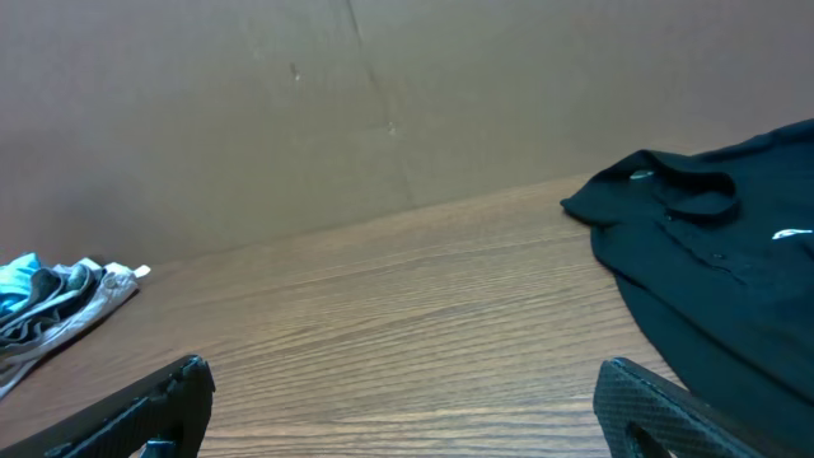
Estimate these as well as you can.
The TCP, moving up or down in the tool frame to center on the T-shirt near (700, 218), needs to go 7.8 cm down.
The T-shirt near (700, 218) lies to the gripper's right.
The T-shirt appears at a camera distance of 37.7 cm.
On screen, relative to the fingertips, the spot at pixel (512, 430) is lower.
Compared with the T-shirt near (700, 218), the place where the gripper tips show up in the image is lower.
